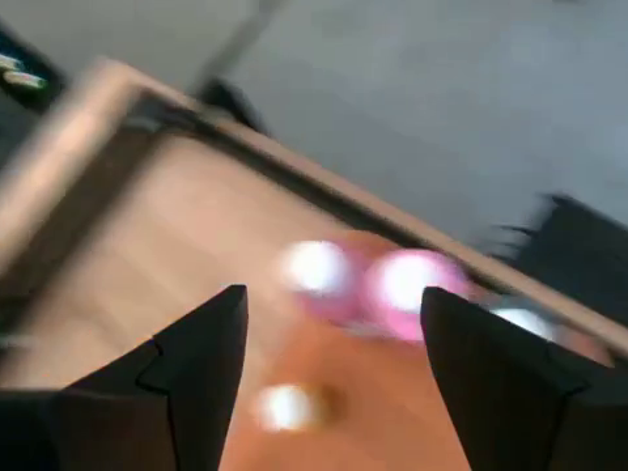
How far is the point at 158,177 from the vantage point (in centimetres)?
50.5

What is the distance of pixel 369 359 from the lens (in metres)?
0.362

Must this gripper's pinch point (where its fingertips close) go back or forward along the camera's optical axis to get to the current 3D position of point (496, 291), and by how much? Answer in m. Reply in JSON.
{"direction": "forward", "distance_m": 0.235}

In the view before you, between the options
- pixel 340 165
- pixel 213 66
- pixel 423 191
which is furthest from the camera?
pixel 213 66

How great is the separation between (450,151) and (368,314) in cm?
114.8

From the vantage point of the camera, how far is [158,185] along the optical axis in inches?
19.72

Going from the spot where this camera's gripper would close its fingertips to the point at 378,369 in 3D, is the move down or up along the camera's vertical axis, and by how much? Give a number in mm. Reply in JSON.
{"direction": "down", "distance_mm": 94}

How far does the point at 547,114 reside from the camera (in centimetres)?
124.2

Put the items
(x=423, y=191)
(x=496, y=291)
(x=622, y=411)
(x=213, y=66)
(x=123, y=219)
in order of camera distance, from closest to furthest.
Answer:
(x=622, y=411) → (x=496, y=291) → (x=123, y=219) → (x=423, y=191) → (x=213, y=66)

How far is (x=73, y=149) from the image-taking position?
1.870 feet

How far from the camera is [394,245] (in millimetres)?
372

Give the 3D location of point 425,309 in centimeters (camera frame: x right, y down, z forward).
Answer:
(2.7, 1.8, 10.4)

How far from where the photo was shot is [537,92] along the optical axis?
1274 mm

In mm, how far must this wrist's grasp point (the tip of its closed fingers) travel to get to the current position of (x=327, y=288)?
122

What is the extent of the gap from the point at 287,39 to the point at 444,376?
1.733 m

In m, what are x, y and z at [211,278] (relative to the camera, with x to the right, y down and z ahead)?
(-0.106, 0.044, 0.436)

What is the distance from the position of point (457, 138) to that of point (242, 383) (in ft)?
3.673

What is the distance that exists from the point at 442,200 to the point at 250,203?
0.905 meters

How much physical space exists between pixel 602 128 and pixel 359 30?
0.853 m

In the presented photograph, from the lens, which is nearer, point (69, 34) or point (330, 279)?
point (330, 279)

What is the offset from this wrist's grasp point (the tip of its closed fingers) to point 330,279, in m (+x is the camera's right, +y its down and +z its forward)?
(0.002, 0.005, 0.115)

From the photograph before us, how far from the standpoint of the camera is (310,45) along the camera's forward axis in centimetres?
159.1

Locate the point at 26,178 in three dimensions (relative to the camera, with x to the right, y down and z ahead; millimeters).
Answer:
(-406, -81, 582)

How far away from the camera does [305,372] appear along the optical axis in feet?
1.228

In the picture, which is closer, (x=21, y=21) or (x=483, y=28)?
(x=483, y=28)

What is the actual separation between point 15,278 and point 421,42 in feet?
4.566

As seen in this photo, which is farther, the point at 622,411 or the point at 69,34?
the point at 69,34
